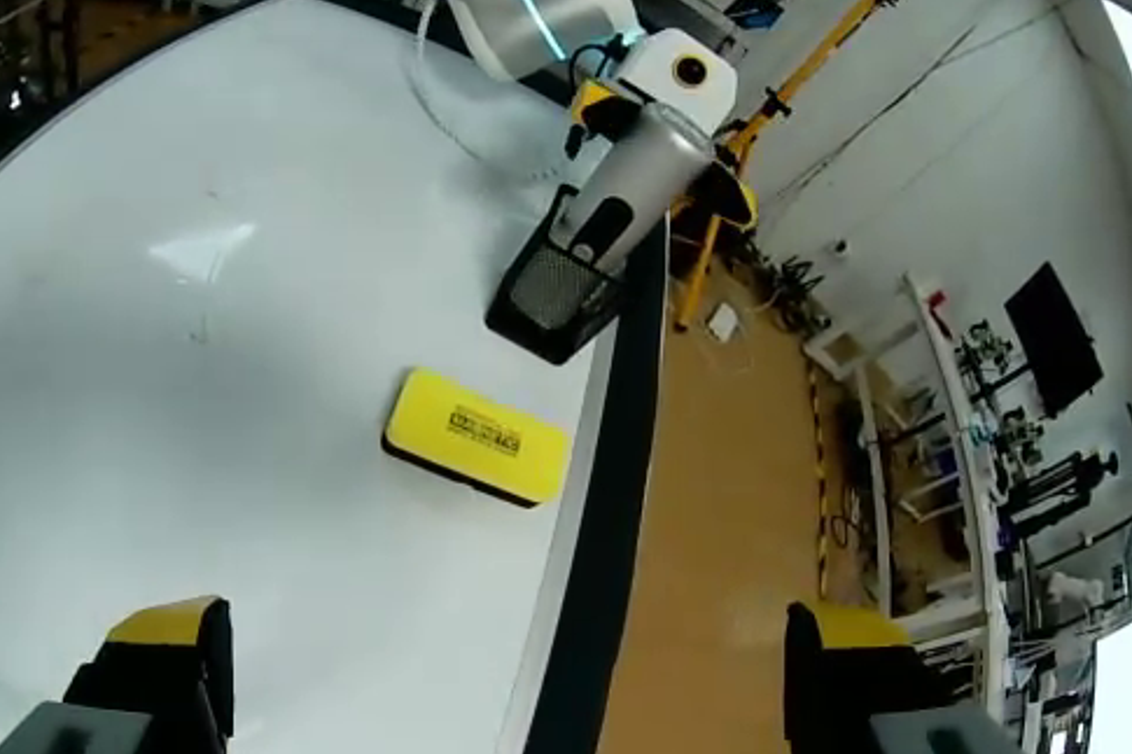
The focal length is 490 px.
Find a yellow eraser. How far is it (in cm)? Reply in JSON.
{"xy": [446, 430], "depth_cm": 28.7}
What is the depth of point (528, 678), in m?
0.260
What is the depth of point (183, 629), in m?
0.080
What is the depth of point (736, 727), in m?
1.146
